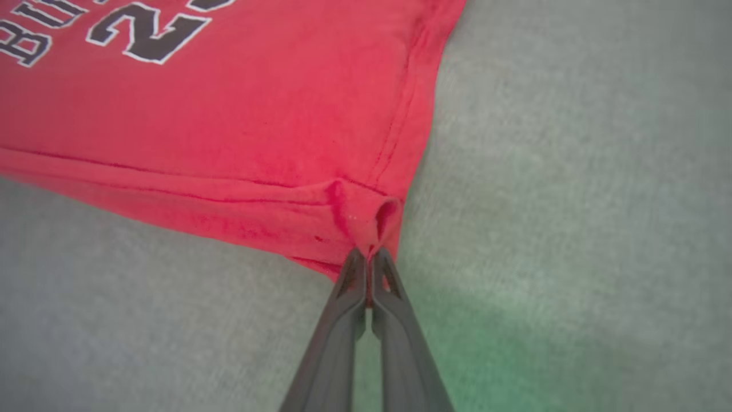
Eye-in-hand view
Query: Which one is less deep in the scene, the point at 168,71 or the point at 472,221?
Result: the point at 472,221
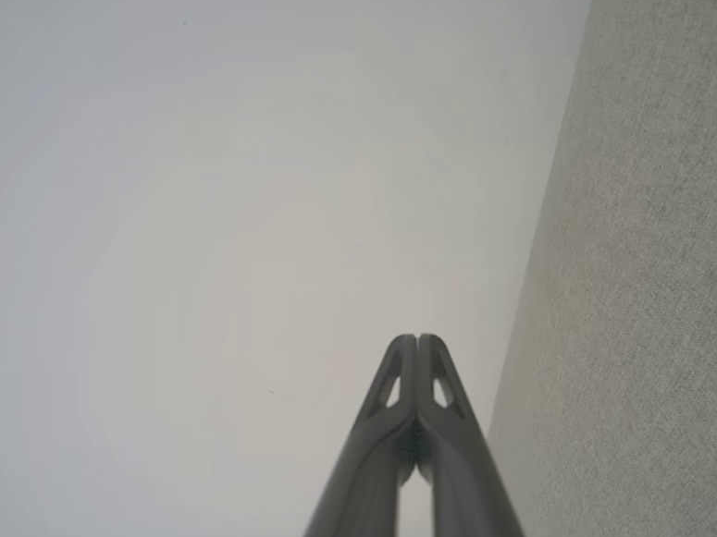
Query: Which one is less deep in the scene, the point at 74,521 or the point at 86,27?
Result: the point at 86,27
